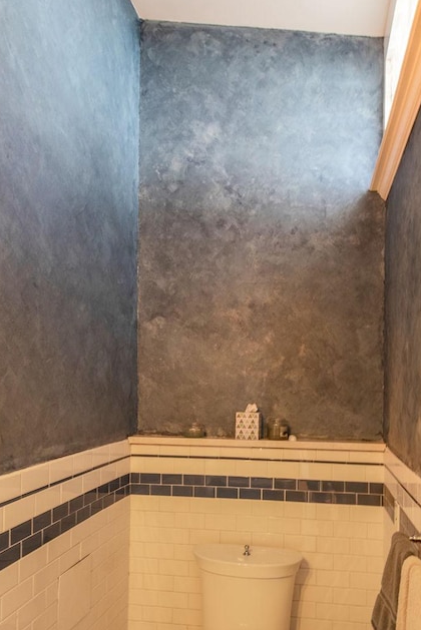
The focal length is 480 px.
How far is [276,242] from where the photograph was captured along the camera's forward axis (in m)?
2.31

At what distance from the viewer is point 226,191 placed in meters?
2.38

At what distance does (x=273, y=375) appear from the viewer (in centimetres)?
223

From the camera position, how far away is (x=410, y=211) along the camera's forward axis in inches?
64.7

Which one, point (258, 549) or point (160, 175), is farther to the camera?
point (160, 175)

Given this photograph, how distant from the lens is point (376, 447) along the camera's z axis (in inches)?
79.3

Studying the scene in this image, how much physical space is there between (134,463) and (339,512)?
96cm

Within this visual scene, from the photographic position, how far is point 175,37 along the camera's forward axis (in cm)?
251

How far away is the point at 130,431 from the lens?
222cm

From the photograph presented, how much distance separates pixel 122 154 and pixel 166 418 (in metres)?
1.20

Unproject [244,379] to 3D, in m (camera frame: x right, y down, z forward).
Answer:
(0.16, 0.31, 2.25)

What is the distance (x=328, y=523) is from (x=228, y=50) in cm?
225

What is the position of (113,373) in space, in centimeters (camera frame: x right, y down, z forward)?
(-40, 25, 207)

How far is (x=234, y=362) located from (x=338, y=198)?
907 millimetres

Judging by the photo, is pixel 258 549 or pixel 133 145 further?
pixel 133 145

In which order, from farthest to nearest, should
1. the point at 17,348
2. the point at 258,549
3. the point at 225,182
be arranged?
the point at 225,182 > the point at 258,549 > the point at 17,348

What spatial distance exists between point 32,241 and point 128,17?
55.4 inches

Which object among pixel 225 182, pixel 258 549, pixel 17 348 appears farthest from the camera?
pixel 225 182

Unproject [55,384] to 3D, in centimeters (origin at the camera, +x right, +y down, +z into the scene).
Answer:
(-50, 23, 161)

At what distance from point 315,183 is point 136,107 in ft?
3.02

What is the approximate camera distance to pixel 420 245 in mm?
1476

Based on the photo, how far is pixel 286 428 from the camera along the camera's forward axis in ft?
7.05

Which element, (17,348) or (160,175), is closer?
(17,348)
